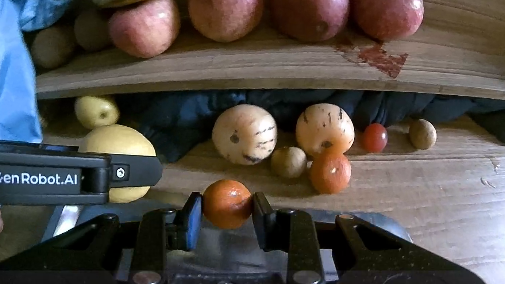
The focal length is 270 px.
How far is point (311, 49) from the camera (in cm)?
21.3
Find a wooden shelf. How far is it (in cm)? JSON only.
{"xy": [260, 64], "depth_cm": 21.1}
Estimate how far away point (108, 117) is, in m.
0.262
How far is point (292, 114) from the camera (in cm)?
23.3
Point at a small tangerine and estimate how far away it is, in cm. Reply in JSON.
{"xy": [227, 202], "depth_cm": 13.5}
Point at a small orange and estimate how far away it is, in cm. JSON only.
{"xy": [329, 172], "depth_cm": 19.0}
